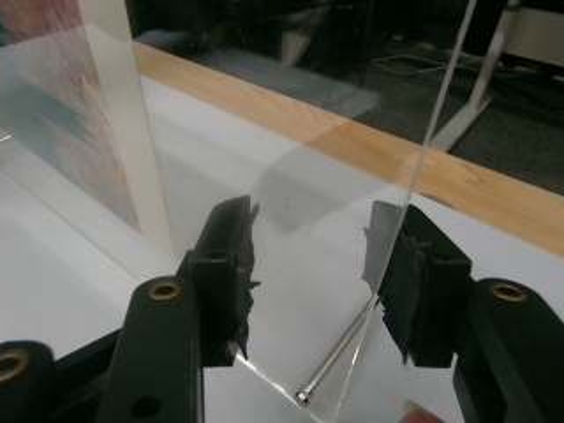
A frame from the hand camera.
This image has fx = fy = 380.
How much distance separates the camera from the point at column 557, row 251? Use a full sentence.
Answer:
The z-distance from the camera to the point at column 557, row 251 is 10.5 in.
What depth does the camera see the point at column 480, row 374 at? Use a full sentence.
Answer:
The depth of the point at column 480, row 374 is 2.8 in.
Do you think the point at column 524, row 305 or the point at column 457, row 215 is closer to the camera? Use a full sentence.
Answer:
Of the point at column 524, row 305 and the point at column 457, row 215, the shallower in depth is the point at column 524, row 305.
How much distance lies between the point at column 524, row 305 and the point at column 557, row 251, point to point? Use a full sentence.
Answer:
As the crow flies, the point at column 524, row 305 to the point at column 557, row 251 is 9.7 in.
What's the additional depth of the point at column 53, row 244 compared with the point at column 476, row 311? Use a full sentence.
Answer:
The camera's distance to the point at column 53, row 244 is greater than its distance to the point at column 476, row 311 by 6.9 in.
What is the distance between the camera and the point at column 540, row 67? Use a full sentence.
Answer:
The z-distance from the camera to the point at column 540, row 67 is 67.9 in.
